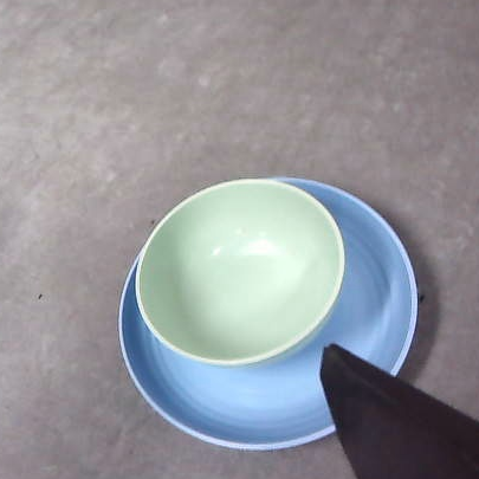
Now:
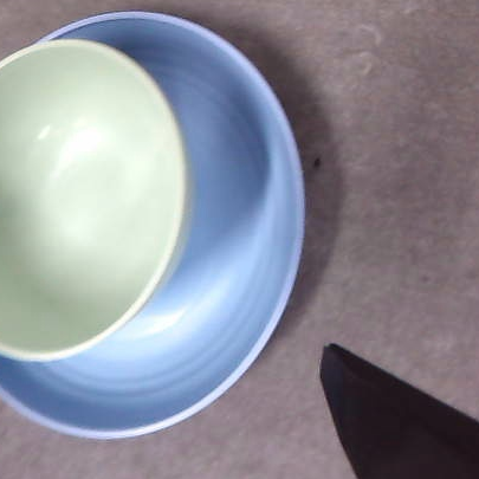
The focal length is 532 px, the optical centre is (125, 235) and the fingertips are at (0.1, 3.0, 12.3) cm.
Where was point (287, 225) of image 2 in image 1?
[401, 328]
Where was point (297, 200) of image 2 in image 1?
[410, 312]
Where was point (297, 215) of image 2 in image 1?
[409, 322]
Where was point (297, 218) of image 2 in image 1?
[409, 324]
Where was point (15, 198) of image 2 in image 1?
[191, 276]
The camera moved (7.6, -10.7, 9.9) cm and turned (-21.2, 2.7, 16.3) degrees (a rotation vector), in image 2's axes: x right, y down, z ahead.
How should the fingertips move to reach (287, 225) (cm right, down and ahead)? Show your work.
In image 1: (401, 328)
Lens distortion: small
With the camera's turn undone = (401, 328) rotated by (21.2, -2.7, -16.3) degrees = (365, 52)
Parallax in y = 52 - 225 = -173 px
Pixels from centre = 52 - 235 = -183 px
Depth = (focal length * move down - pixels from centre * move ahead) / parallax = (532 * (-10.7) - (-183) * 9.9) / (-173) = (-5692.4 - (-1811.7)) / (-173) = -3880.7 / (-173) = 22.4 cm
Right of the camera = (x - centre x) * depth / focal length = (287 - 125) * 22.4 / 532 = 6.8 cm
Down from the camera = (y - centre y) * depth / focal length = (225 - 235) * 22.4 / 532 = -0.4 cm
From the fingertips = (right, down, depth) - fingertips = (6.8, -0.4, 22.4) - (0.1, 3.0, 12.3) = (6.7, -3.4, 10.1) cm
Between the fingers? no
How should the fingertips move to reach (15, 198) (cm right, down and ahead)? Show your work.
In image 1: (191, 276)
Lens distortion: small
With the camera's turn undone = (191, 276) rotated by (21.2, -2.7, -16.3) degrees = (149, 60)
Parallax in y = 60 - 198 = -138 px
Pixels from centre = 60 - 235 = -175 px
Depth = (focal length * move down - pixels from centre * move ahead) / parallax = (532 * (-10.7) - (-175) * 9.9) / (-138) = (-5692.4 - (-1732.5)) / (-138) = -3959.9 / (-138) = 28.7 cm
Right of the camera = (x - centre x) * depth / focal length = (15 - 125) * 28.7 / 532 = -5.9 cm
Down from the camera = (y - centre y) * depth / focal length = (198 - 235) * 28.7 / 532 = -2.0 cm
From the fingertips = (right, down, depth) - fingertips = (-5.9, -2.0, 28.7) - (0.1, 3.0, 12.3) = (-6.0, -5.0, 16.4) cm
Between the fingers? no
